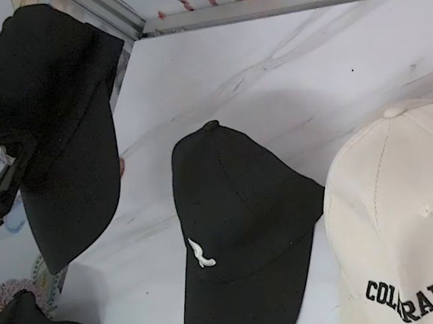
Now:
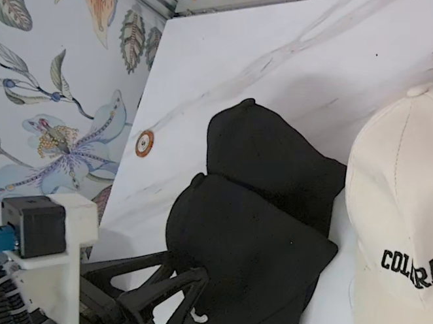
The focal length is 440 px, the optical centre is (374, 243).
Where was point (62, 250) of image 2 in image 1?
moved
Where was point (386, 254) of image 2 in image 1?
[370, 285]
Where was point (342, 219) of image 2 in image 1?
[323, 245]
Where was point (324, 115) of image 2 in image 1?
[301, 135]
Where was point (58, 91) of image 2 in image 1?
hidden
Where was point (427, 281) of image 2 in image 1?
[415, 315]
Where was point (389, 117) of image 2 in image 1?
[366, 140]
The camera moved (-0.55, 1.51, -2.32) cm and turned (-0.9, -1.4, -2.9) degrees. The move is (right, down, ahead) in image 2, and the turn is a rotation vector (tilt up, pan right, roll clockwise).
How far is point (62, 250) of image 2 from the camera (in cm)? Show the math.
Match in image 1: it moved, so can't triangulate
Depth by eye ≈ 28.0 cm
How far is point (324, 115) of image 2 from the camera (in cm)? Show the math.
Match in image 1: (301, 135)
Lens distortion: small, but non-square pixels can throw off triangulation
Depth by eye ≈ 48.4 cm
